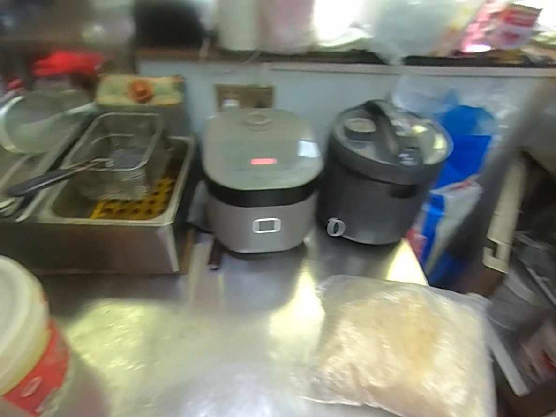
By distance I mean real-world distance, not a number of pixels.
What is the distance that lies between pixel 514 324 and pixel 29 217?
171.7cm

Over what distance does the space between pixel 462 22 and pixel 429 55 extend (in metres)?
0.108

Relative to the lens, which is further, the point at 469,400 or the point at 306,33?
the point at 306,33

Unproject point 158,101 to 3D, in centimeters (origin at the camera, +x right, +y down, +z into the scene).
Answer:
(-31.7, -28.5, 86.4)

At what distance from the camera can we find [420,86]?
103.5cm

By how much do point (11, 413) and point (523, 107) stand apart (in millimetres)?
1473

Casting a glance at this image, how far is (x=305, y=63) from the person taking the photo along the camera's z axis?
0.916 metres

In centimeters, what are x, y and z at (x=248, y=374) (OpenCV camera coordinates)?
(-5.7, 32.1, 63.0)

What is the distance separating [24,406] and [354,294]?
1.933 ft

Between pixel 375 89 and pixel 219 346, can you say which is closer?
pixel 219 346

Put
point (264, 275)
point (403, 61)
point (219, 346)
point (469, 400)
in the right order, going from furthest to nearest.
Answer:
point (403, 61) > point (264, 275) > point (219, 346) > point (469, 400)

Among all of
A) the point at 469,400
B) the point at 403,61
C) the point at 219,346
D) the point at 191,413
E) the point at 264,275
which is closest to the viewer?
the point at 469,400

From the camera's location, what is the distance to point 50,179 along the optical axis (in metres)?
0.504

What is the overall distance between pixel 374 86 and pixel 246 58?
41.2 cm

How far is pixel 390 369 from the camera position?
52.2cm

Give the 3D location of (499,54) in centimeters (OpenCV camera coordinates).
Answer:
(67.1, -46.9, 98.7)

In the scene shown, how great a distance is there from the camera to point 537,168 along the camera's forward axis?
1113mm

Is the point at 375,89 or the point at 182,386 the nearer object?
the point at 182,386

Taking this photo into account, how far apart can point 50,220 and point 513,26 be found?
132.2 cm

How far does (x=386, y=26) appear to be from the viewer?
2.847ft

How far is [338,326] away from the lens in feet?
1.966

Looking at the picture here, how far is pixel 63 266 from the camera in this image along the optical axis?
2.443 feet

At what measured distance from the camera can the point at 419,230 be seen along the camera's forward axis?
1004 millimetres
